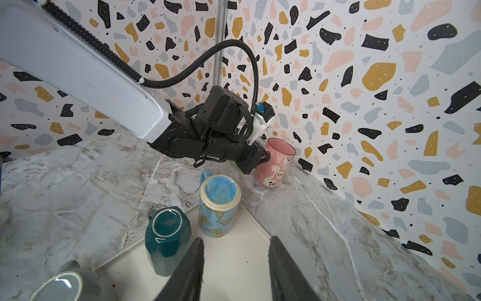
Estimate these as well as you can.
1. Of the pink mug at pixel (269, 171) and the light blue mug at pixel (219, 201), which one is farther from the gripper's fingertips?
pink mug
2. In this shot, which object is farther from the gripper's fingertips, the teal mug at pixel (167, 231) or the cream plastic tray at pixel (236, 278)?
cream plastic tray
